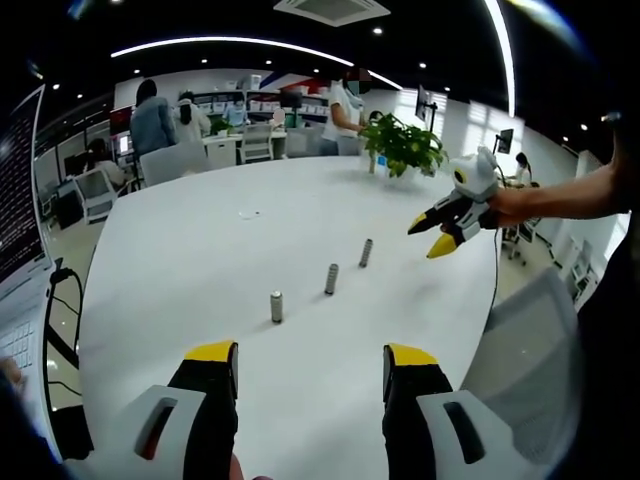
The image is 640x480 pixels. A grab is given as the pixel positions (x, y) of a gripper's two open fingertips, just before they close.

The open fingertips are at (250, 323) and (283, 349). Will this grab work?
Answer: No

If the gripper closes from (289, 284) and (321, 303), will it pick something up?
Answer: No

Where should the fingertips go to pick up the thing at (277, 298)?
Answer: [[262, 308], [292, 310]]

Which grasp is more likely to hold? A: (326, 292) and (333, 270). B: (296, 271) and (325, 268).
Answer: A

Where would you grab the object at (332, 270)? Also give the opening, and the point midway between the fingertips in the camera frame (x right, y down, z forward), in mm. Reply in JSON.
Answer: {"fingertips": [[313, 281], [348, 280]], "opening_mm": 56, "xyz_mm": [25, 48, 324]}

